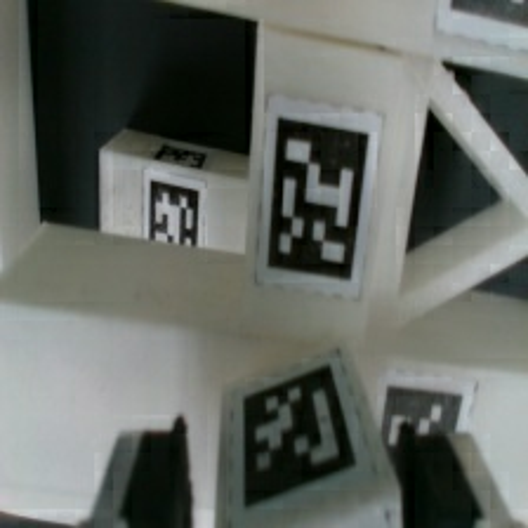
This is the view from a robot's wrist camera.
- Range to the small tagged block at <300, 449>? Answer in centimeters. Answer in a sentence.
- The range from the camera to the small tagged block at <300, 449> is 7.2 cm.
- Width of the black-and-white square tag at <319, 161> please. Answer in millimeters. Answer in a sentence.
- For the black-and-white square tag at <319, 161>, the width is 24 mm.
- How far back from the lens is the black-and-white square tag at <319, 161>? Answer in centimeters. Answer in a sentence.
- The camera is separated from the black-and-white square tag at <319, 161> by 8.4 cm.
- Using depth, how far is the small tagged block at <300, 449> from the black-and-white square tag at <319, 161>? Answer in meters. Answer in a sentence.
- The vector from the small tagged block at <300, 449> to the black-and-white square tag at <319, 161> has a length of 0.036 m.
